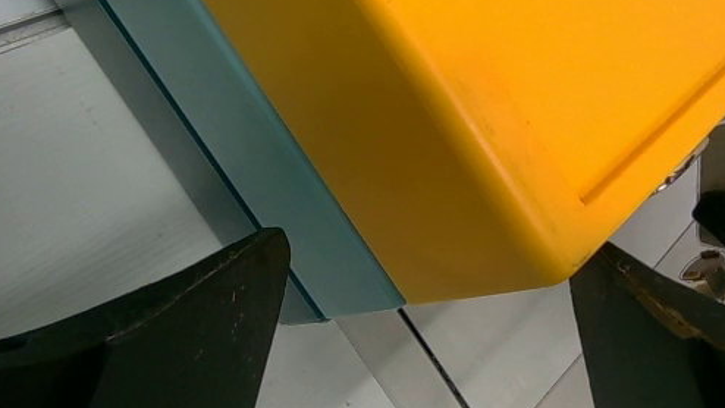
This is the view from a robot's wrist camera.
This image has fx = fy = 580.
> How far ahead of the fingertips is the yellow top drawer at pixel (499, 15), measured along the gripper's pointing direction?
1.0 in
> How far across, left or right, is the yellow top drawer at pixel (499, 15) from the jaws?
right 0.7 in
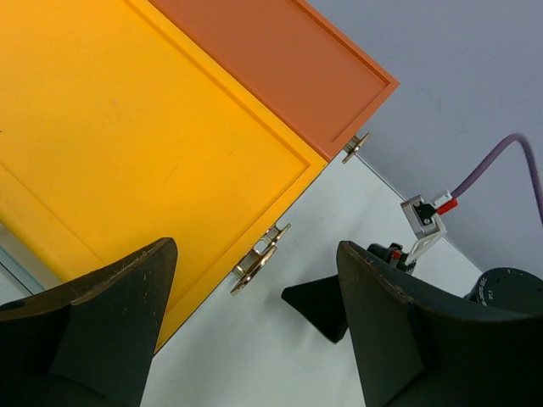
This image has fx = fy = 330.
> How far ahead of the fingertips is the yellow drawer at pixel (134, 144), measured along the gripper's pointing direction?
2.4 in
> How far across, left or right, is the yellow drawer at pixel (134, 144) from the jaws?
left 2.7 in
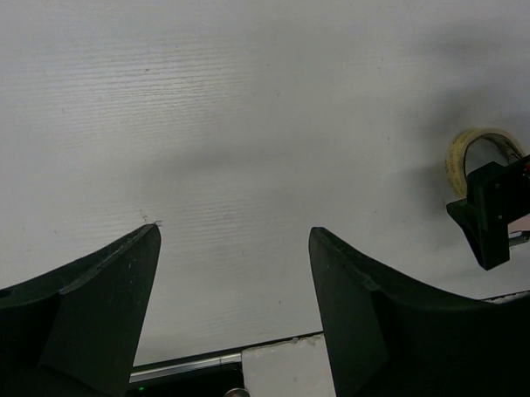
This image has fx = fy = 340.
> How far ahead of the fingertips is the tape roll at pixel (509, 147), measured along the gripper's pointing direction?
6.8 in
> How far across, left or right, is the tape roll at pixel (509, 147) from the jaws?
right 10.7 in
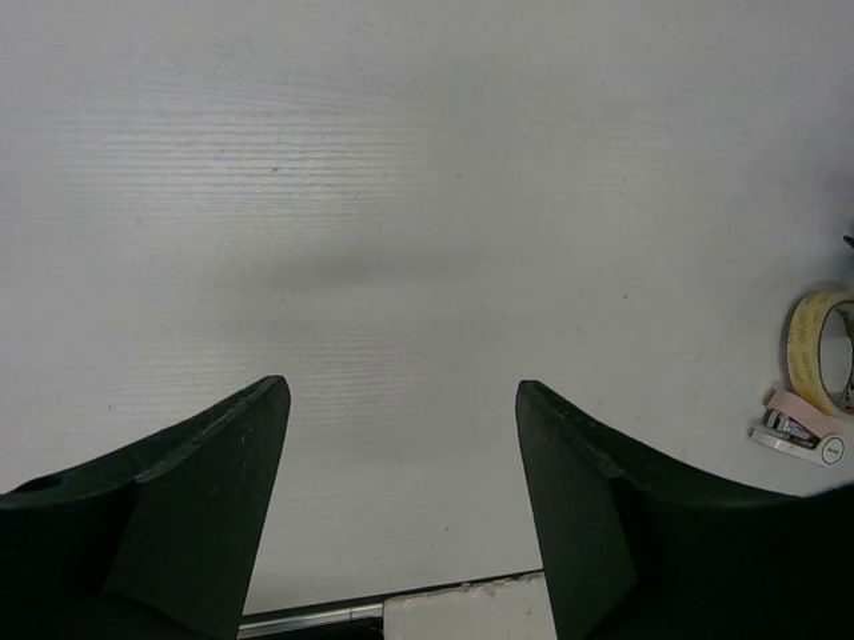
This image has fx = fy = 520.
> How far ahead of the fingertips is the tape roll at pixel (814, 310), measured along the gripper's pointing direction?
6.2 in
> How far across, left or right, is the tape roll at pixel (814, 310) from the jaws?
right 11.0 in
